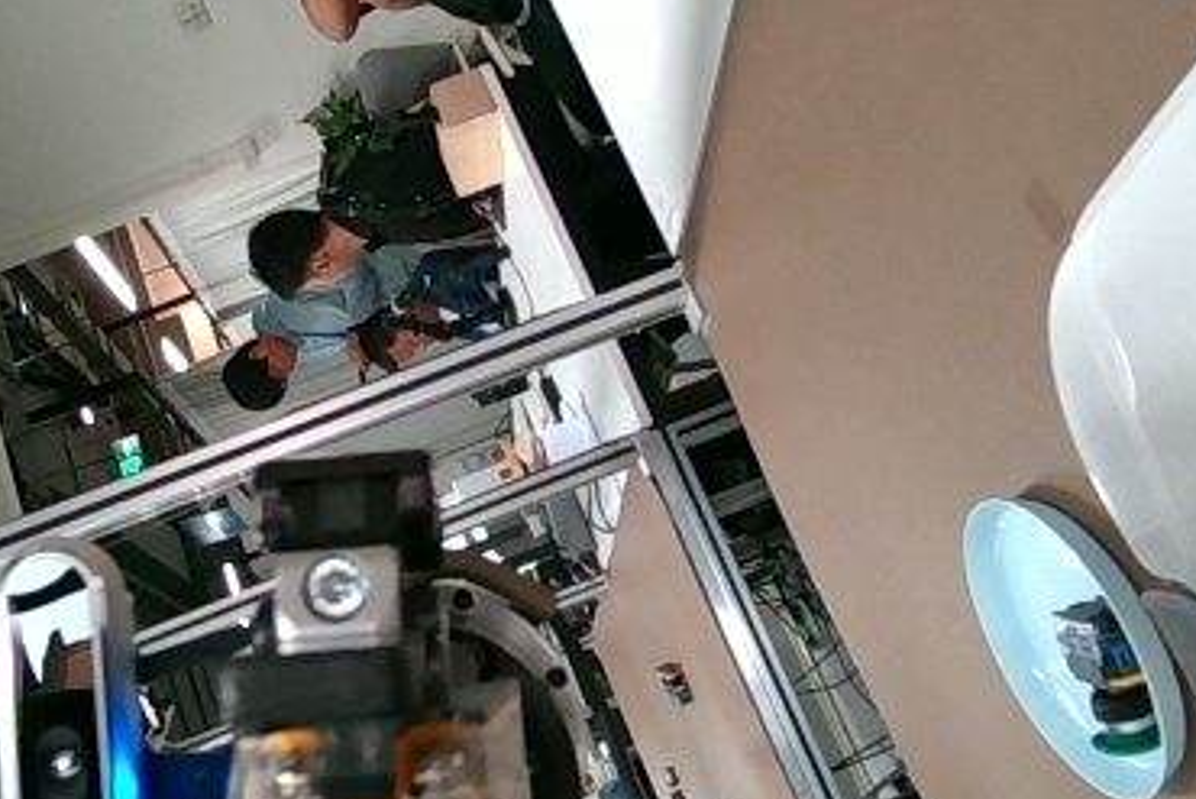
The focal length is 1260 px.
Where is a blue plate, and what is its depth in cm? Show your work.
Location: (1035, 564)
Endpoints: (999, 498), (1155, 793)
Span in pixels = √((1155 - 999)² + (793 - 498)²) = 334 px
Real span ≈ 18.0 cm
Distance from the camera = focal length · real span / span in pixels = 1260 · 18.0 / 334 = 67.9 cm
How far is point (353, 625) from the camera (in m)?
0.216
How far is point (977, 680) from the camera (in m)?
0.929
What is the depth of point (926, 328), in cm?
79.0
